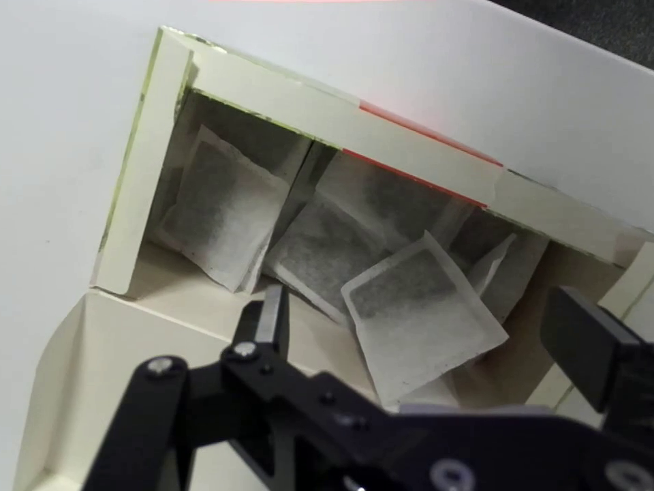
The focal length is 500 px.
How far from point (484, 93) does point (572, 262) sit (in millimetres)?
126

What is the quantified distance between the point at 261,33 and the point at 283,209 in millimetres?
121

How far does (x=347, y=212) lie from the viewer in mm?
289

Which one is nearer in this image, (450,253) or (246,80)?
(246,80)

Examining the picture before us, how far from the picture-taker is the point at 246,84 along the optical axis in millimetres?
209

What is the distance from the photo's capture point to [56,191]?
36.2 centimetres

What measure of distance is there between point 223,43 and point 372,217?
0.157m

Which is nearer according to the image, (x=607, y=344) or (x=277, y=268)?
(x=607, y=344)

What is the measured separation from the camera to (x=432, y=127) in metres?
0.340

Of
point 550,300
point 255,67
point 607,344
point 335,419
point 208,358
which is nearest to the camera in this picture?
point 335,419

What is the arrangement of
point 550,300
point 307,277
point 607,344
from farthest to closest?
point 307,277 → point 550,300 → point 607,344

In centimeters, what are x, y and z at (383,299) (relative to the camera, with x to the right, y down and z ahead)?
(3.1, 3.0, 27.5)

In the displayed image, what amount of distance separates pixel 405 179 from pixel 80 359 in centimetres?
19.5

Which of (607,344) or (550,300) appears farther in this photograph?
(550,300)

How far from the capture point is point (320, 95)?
0.688 ft

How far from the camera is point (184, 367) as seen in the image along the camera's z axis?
0.109 m

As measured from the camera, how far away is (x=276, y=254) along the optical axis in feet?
1.009

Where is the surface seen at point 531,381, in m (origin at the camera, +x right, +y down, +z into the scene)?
(0.115, 0.076, 0.278)

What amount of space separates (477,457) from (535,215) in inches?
6.29

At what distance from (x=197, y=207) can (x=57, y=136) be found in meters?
0.146

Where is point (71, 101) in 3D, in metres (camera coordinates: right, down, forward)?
(-0.176, -0.099, 0.344)

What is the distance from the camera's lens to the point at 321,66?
331mm

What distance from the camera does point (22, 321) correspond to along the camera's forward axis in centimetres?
39.3
